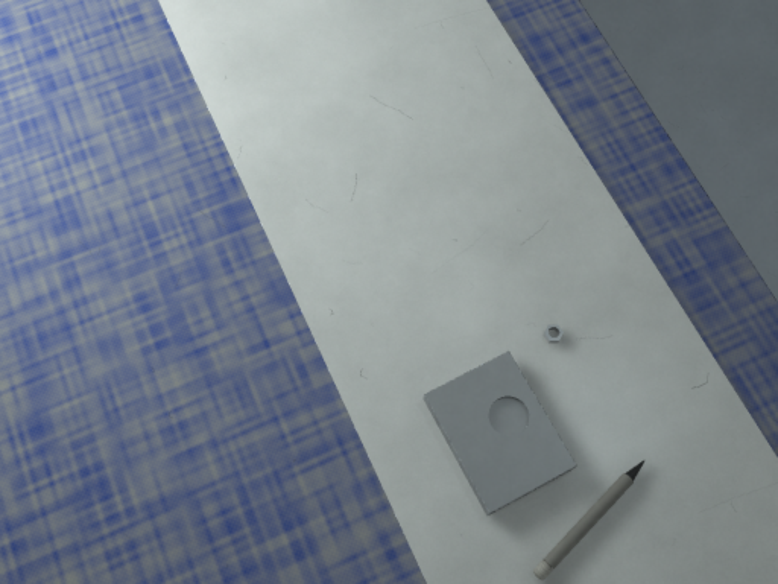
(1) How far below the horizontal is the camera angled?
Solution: ~69 deg.
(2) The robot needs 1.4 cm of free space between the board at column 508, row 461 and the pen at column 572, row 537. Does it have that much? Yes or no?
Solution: Yes.
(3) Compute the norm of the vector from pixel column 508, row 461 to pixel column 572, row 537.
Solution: ~5.0 cm.
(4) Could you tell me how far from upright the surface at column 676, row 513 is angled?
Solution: ~90 deg.
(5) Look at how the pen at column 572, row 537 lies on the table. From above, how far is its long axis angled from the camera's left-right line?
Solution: ~44 deg.
